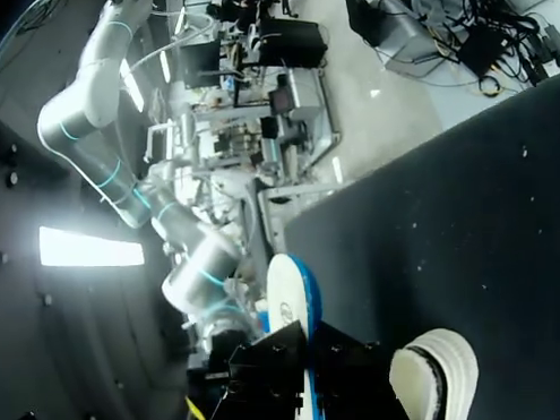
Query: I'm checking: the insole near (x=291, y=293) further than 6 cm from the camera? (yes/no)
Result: Yes.
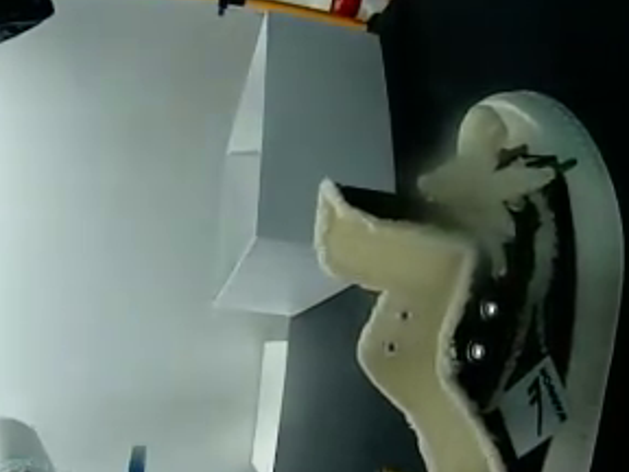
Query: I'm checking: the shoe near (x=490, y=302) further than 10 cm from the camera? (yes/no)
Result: Yes.
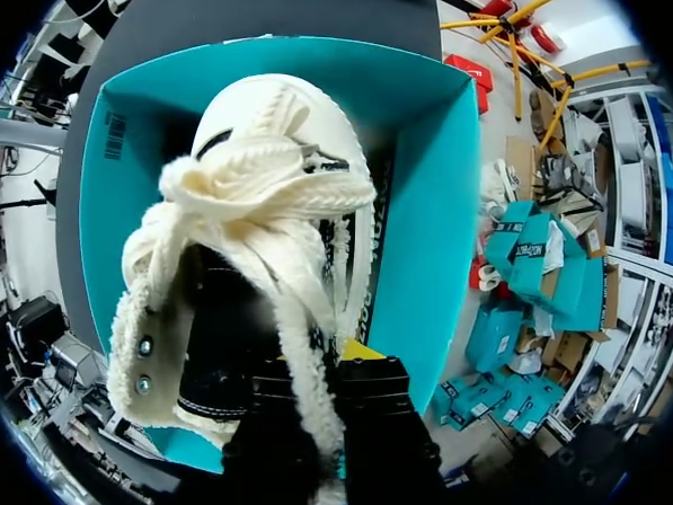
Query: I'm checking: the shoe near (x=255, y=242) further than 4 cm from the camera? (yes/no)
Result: Yes.
